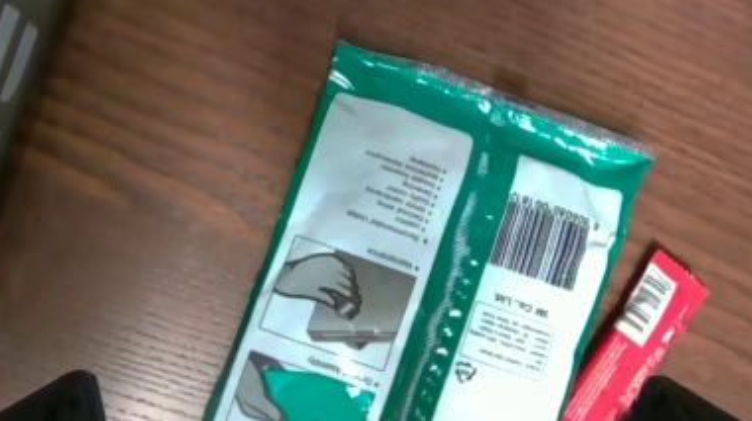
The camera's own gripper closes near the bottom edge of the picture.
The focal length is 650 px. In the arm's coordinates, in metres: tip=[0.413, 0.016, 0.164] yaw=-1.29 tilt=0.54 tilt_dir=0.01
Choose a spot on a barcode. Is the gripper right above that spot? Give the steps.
Barcode: at (541, 244)
Where the gripper would land: (297, 293)
Error right in the image: about 0.097 m
Error up in the image: about 0.020 m
Image right, in the arm's axes = (cos(yaw), sin(yaw)) = (cos(-1.29), sin(-1.29)) = (0.277, -0.961)
Image up, in the arm's axes = (-sin(yaw), cos(yaw)) = (0.961, 0.277)
Move = error right * image right + error up * image up = 0.097 * (0.277, -0.961) + 0.020 * (0.961, 0.277) = (0.046, -0.088) m
Target = tip + move = (0.413, 0.016) + (0.046, -0.088) = (0.459, -0.072) m
Distance to move = sqrt(0.046^2 + (-0.088)^2) = 0.099 m
Lined up (within 0.02 m)? 0.099 >= 0.02, so no
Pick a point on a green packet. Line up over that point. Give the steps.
Green packet: at (382, 418)
Where the gripper would land: (297, 293)
Error right in the image: about 0.034 m
Error up in the image: about -0.048 m
Image right, in the arm's axes = (cos(yaw), sin(yaw)) = (cos(-1.29), sin(-1.29)) = (0.277, -0.961)
Image up, in the arm's axes = (-sin(yaw), cos(yaw)) = (0.961, 0.277)
Move = error right * image right + error up * image up = 0.034 * (0.277, -0.961) + (-0.048) * (0.961, 0.277) = (-0.037, -0.046) m
Target = tip + move = (0.413, 0.016) + (-0.037, -0.046) = (0.376, -0.030) m
Distance to move = sqrt((-0.037)^2 + (-0.046)^2) = 0.059 m
Lined up to begin with (within 0.02 m)? 0.059 >= 0.02, so no
